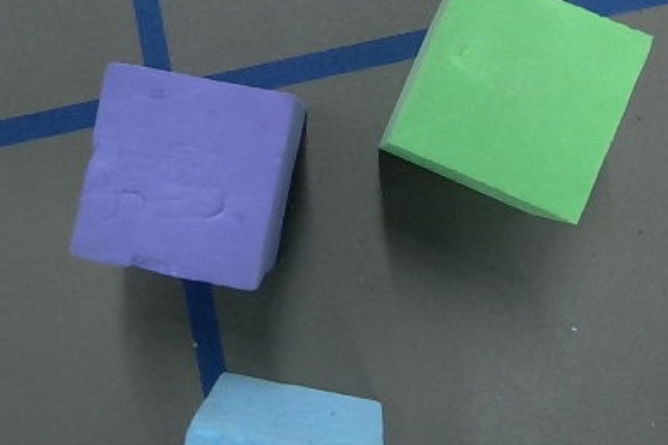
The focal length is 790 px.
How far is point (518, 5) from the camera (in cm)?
20.7
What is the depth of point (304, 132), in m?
0.265
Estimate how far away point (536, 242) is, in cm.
26.1
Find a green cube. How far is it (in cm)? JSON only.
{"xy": [519, 84], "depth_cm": 20.6}
